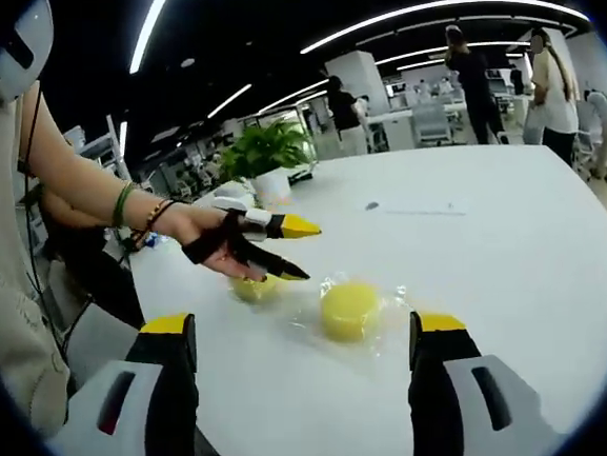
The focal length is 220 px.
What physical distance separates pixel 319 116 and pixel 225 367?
215.61 inches

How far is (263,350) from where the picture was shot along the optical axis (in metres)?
0.289

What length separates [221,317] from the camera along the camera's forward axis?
38.2 cm

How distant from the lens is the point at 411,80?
14.345 feet

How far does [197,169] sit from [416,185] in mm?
6123

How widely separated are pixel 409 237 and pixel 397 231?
0.038 m

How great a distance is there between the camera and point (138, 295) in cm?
56.7

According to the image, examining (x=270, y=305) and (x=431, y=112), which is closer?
(x=270, y=305)

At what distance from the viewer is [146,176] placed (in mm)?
4723

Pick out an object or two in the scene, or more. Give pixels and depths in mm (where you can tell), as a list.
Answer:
- wrapped yellow block [349, 309]: 263 mm
- white worktop [511, 243]

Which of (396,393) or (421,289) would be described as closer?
(396,393)

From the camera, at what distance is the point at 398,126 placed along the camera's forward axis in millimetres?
2689

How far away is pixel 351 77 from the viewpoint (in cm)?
441.1

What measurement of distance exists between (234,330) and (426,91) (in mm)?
6090

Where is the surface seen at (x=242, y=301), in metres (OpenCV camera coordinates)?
(-0.119, 0.145, 0.407)

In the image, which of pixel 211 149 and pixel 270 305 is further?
pixel 211 149

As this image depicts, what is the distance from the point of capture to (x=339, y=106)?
2.787 meters

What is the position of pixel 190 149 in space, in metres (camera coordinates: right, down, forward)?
(-3.185, -2.202, 5.406)
